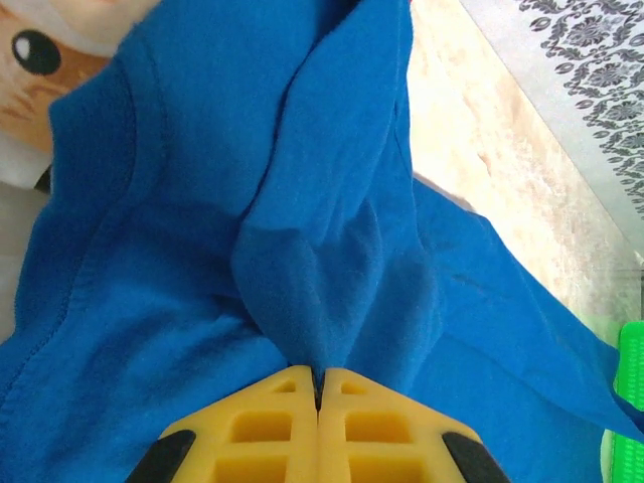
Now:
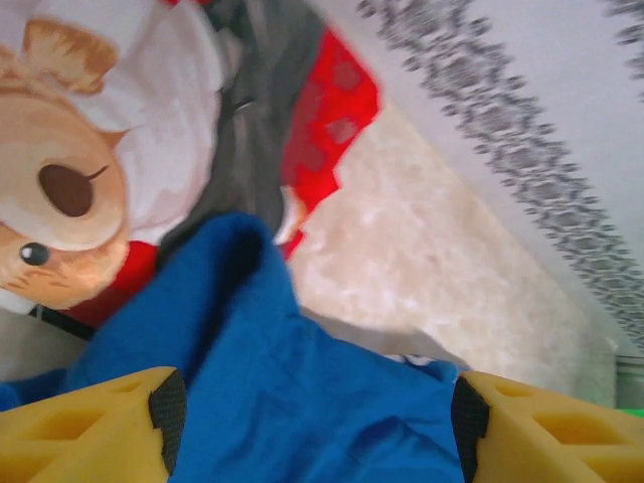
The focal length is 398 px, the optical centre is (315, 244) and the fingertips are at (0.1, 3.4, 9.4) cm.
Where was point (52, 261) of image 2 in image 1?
[64, 69]
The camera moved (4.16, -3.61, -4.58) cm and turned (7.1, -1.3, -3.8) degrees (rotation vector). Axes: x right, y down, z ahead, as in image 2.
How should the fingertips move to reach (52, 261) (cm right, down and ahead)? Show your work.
In image 1: (64, 69)
Lens distortion: small
With the camera's turn undone = (64, 69) rotated by (-7.1, 1.3, 3.8) degrees = (97, 112)
Shift in y = 112 - 261 = -149 px
Pixels from centre = 112 - 244 = -132 px
Depth = (focal length * move down - pixels from centre * move ahead) / shift = (398 * (-3.61) - (-132) * (-4.58)) / (-149) = (-1436.78 - 604.56) / (-149) = -2041.34 / (-149) = 13.7 cm
Right of the camera = (x - centre x) * depth / focal length = (52 - 315) * 13.7 / 398 = -9.1 cm
Down from the camera = (y - centre y) * depth / focal length = (261 - 244) * 13.7 / 398 = 0.6 cm
From the fingertips = (right, down, depth) - fingertips = (-9.1, 0.6, 13.7) - (0.1, 3.4, 9.4) = (-9.2, -2.8, 4.3) cm
Between the fingers? no
